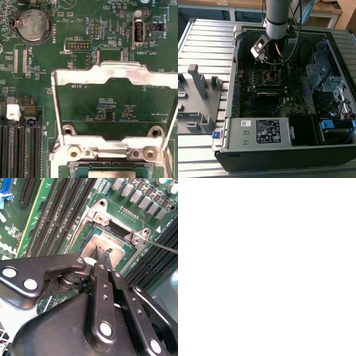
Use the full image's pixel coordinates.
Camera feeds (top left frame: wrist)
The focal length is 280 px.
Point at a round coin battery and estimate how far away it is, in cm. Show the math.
Pixel: (31, 25)
Opposite edges: (22, 11), (46, 40)
Size in the image = √((46 - 22)² + (40 - 11)²) = 38 px
Physical size ≈ 2.3 cm
Depth = focal length × physical size / size in the image = 280 × 2.3 / 38 = 16.9 cm
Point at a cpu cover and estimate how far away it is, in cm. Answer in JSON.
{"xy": [87, 75], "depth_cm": 12.4}
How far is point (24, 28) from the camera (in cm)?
17.3
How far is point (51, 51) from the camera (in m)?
0.178
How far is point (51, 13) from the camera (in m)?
0.180
